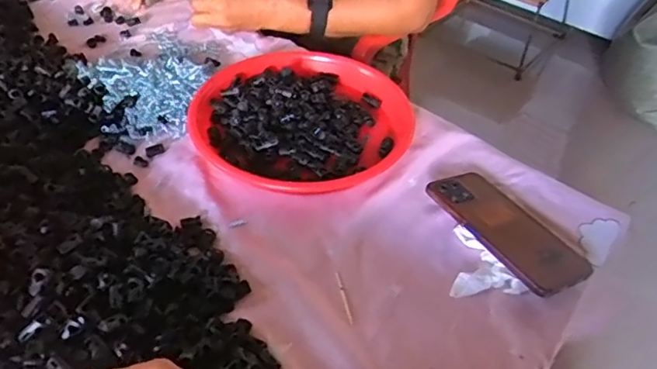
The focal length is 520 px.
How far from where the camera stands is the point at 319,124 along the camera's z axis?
59.4 cm

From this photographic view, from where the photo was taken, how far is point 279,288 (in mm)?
456

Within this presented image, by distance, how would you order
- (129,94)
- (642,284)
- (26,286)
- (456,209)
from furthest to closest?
(642,284) → (129,94) → (456,209) → (26,286)

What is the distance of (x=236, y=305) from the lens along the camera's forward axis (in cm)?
44.5

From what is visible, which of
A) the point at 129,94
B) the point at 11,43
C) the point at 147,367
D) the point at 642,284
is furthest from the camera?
the point at 642,284

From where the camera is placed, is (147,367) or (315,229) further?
(315,229)

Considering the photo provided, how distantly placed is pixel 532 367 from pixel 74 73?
57.7 cm

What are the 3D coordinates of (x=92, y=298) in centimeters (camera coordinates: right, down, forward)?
(-18.2, 8.8, 40.1)

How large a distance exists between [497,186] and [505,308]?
15.8 cm

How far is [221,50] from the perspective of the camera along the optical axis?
0.741 meters

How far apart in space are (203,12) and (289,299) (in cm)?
46.8

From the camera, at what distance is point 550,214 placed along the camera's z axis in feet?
1.797

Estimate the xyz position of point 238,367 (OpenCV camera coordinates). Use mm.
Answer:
(-67, 137, 386)

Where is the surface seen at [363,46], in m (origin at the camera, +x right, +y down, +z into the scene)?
(0.056, -0.217, 0.817)

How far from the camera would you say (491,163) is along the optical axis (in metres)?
0.598

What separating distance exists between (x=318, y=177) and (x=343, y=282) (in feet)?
0.432

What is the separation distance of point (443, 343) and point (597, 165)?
4.299ft

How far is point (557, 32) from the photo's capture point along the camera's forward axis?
191.8cm

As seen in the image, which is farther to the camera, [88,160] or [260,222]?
[88,160]

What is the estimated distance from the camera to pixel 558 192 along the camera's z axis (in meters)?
0.574

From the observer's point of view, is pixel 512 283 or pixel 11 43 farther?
pixel 11 43

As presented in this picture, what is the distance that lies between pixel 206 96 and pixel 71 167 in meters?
0.171

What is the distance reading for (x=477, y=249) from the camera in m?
0.498
